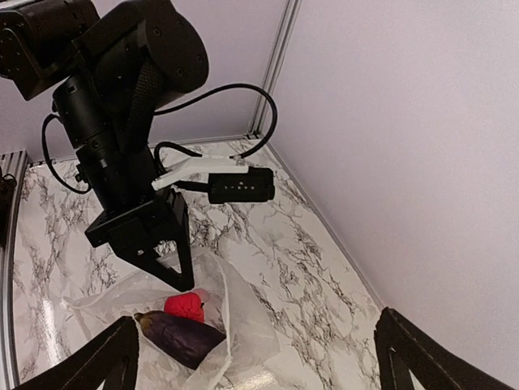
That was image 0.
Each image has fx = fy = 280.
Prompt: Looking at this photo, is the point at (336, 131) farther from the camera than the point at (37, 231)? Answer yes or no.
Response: yes

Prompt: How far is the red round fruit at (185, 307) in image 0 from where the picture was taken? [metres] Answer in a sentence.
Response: The photo places the red round fruit at (185, 307) in image 0 at a depth of 0.403 metres.

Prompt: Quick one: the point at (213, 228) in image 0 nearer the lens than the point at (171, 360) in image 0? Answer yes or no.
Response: no

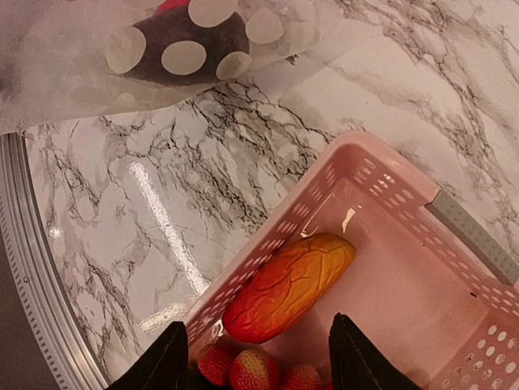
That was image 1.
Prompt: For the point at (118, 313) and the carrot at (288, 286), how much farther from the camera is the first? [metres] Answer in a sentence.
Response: The difference in camera distance, the point at (118, 313) minus the carrot at (288, 286), is 0.085 metres.

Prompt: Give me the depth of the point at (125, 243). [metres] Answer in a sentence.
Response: The z-distance from the camera to the point at (125, 243) is 0.274 metres.

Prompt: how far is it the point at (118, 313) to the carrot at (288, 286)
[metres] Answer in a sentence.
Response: The distance separating the point at (118, 313) and the carrot at (288, 286) is roughly 0.206 metres.

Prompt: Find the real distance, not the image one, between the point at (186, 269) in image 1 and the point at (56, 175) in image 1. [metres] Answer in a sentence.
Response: The 3D distance between the point at (186, 269) in image 1 and the point at (56, 175) in image 1 comes to 0.239 metres.

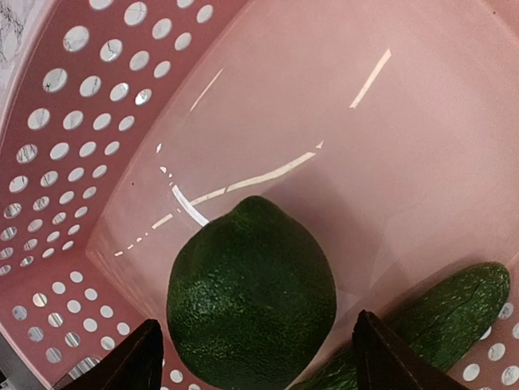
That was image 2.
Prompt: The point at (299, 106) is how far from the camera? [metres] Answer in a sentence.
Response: The distance between the lens and the point at (299, 106) is 0.116 metres.

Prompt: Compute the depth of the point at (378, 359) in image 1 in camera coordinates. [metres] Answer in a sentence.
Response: The z-distance from the camera to the point at (378, 359) in image 1 is 0.063 metres.

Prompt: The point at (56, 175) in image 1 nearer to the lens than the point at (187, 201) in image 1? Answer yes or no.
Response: no

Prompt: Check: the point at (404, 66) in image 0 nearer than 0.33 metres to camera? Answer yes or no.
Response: no

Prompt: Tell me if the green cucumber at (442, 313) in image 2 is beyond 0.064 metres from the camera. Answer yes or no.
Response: yes

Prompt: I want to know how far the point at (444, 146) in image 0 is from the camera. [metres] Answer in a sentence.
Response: The depth at the point at (444, 146) in image 0 is 0.398 metres.

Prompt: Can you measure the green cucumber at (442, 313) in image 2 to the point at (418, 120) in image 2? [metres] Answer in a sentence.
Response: The actual distance between the green cucumber at (442, 313) in image 2 and the point at (418, 120) in image 2 is close to 0.082 metres.

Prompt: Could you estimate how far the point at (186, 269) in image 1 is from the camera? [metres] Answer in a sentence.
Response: The point at (186, 269) in image 1 lies at roughly 0.253 metres from the camera.

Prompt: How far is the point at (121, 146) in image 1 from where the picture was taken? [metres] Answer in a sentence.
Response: Seen from the camera, the point at (121, 146) in image 1 lies at a depth of 0.292 metres.

